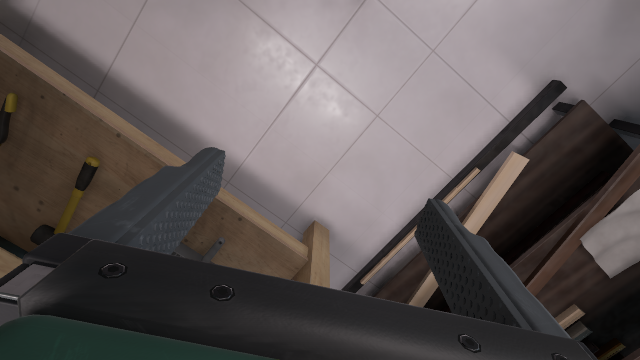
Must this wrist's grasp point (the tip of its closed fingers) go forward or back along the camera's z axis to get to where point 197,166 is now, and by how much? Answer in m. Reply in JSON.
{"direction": "back", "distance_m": 0.038}

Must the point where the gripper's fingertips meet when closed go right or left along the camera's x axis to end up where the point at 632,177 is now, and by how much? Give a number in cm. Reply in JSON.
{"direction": "right", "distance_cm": 70.2}

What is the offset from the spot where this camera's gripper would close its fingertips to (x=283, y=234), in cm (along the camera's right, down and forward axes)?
(-11.5, 16.1, 87.0)

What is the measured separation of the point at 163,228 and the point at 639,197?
1.047 m

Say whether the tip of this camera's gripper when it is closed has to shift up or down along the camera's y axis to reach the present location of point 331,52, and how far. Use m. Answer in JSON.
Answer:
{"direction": "up", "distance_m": 0.396}

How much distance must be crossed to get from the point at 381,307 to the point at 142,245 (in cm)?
7.0

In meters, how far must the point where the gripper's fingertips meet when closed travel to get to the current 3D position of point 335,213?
1.053

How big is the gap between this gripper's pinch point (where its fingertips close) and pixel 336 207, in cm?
104.3

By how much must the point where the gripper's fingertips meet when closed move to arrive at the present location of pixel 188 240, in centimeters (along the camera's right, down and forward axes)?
(-38.7, 16.9, 81.4)

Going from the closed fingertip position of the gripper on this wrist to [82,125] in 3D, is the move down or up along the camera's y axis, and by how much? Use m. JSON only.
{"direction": "up", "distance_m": 0.149}

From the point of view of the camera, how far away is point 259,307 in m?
0.065

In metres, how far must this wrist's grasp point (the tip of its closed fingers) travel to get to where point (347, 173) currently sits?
0.996

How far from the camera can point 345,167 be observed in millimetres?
1169

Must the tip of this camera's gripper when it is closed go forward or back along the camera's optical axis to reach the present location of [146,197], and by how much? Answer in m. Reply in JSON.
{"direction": "back", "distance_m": 0.073}

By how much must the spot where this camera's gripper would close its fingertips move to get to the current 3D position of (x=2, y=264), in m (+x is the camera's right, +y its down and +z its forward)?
(-0.433, 0.107, 0.278)

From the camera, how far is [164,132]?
113.9cm

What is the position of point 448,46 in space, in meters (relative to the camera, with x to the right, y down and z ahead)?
(0.386, -0.401, 1.027)

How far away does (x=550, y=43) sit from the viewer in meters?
1.018

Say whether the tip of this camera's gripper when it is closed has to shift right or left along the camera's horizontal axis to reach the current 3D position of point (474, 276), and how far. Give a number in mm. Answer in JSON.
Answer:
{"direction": "right", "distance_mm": 54}

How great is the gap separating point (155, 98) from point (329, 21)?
1.973ft
